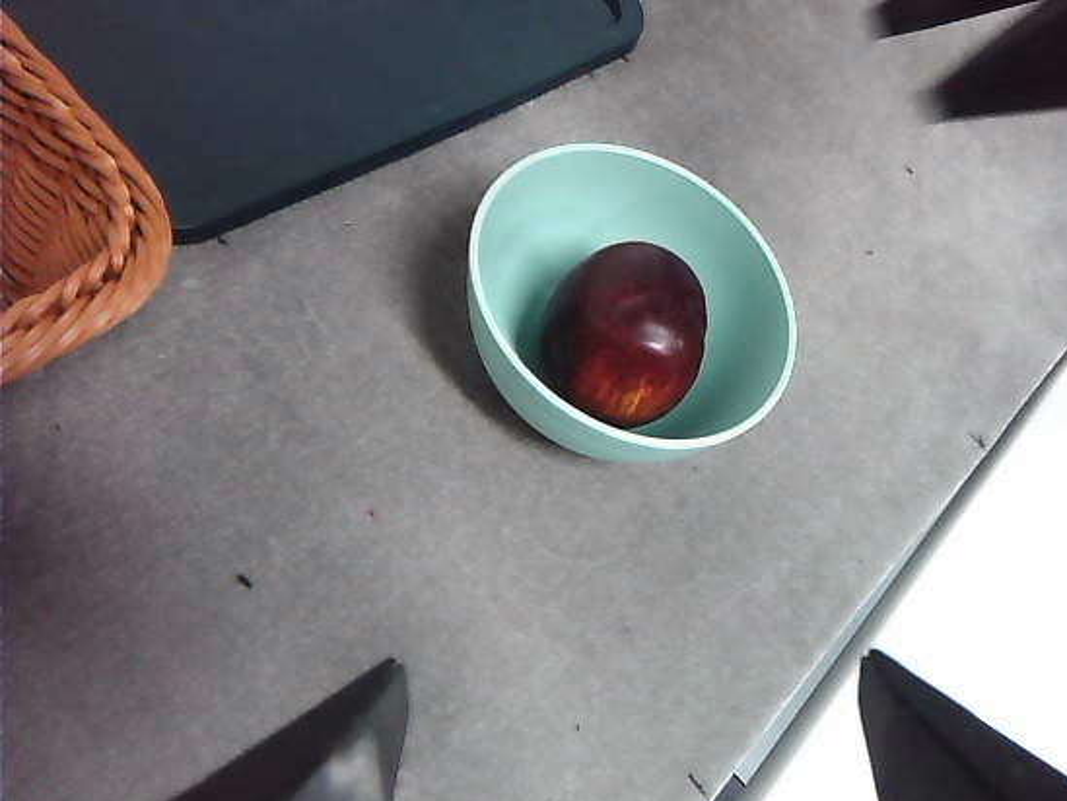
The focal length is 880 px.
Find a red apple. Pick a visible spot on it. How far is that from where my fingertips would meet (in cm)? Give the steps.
Where the fingertips would meet: at (643, 679), depth ~ 12.3 cm
Red apple: at (628, 315), depth ~ 29.4 cm
Ahead = object depth - fingertip depth = 29.4 - 12.3 = 17.1 cm
Right of the fingertips ~ -0.4 cm
Down from the fingertips ~ -8.0 cm
Straight-line distance = sqrt(ahead**2 + right**2 + down**2) = sqrt(17.1**2 + (-0.4)**2 + (-8.0)**2) = 18.9 cm
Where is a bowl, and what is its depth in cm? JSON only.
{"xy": [576, 199], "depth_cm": 33.2}
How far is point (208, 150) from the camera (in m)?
0.313
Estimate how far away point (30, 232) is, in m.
0.252
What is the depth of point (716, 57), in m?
0.450
